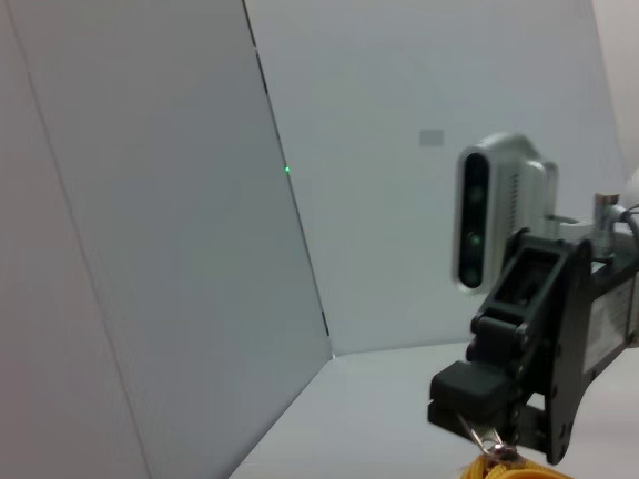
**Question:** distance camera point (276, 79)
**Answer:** 0.902 m

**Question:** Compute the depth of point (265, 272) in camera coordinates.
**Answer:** 0.825 m

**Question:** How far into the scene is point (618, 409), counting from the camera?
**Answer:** 0.608 m

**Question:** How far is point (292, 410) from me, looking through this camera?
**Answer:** 0.786 m

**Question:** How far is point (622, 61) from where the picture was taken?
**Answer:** 1.247 m

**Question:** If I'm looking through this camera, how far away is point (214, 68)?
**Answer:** 0.805 m

